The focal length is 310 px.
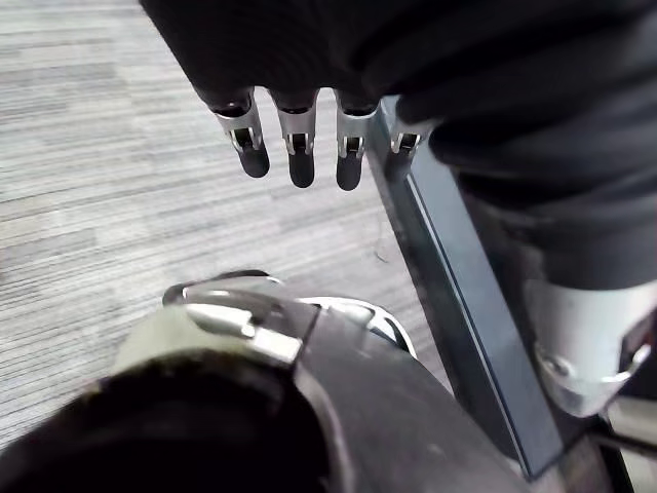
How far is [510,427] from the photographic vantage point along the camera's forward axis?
571 millimetres

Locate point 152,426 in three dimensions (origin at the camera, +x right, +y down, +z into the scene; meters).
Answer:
(-0.069, 0.064, 0.117)

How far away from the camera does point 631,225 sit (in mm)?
62

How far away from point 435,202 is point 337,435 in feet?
1.94

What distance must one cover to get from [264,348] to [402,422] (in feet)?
0.20

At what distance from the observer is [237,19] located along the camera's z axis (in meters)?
0.06

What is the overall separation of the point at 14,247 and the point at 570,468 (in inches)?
48.72

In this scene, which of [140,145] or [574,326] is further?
[140,145]

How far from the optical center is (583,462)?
783 mm

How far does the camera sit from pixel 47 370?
19.23 inches

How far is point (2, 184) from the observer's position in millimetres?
501

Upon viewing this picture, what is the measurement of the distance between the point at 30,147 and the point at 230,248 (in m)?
0.36

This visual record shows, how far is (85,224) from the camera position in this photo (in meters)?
0.54

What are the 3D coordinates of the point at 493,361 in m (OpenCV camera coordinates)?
(0.286, 0.195, 0.581)

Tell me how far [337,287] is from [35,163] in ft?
1.88

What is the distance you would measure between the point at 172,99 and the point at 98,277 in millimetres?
366

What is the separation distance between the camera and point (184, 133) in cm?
61.6

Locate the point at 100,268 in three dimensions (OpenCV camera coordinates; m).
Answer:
(-0.404, 0.022, 0.532)

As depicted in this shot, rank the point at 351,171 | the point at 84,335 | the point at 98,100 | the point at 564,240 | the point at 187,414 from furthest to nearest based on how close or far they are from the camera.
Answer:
the point at 98,100 > the point at 84,335 > the point at 351,171 > the point at 187,414 > the point at 564,240

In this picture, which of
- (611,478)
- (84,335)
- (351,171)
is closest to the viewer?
(351,171)

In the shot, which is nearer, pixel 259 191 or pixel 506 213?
pixel 506 213

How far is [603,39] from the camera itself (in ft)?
0.14

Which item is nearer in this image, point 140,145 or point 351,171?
point 351,171
